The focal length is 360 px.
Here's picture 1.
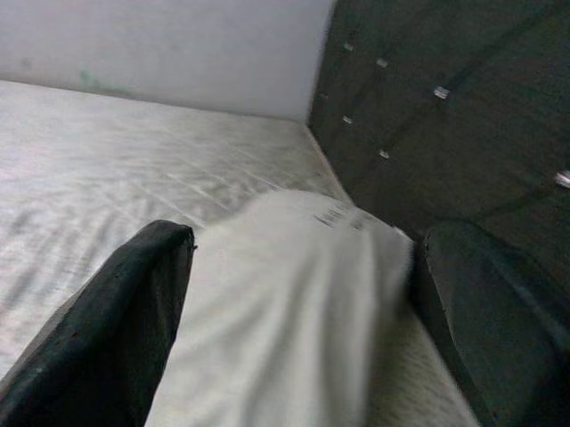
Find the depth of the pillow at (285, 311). 39.8 centimetres
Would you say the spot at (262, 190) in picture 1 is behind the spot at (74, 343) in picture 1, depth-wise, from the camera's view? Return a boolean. true
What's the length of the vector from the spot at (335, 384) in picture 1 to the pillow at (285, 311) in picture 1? 8.7 centimetres
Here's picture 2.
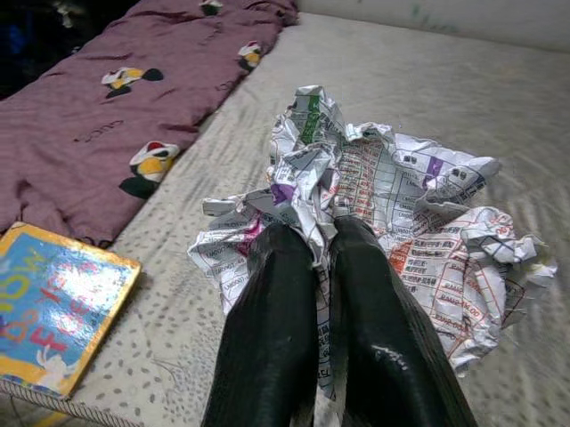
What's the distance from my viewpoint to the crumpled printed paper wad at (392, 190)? 12.4 centimetres
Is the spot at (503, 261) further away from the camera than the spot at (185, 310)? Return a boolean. false
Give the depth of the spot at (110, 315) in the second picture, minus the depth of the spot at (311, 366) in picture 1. 6.8 centimetres
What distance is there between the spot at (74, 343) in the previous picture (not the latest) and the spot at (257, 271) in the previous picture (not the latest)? 38.9 centimetres
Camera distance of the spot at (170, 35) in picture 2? 97.8 centimetres
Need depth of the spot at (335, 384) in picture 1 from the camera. 35.8 centimetres
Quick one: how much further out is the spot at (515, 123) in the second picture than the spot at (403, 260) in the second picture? 71.2 centimetres
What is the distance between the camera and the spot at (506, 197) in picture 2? 64.6 centimetres
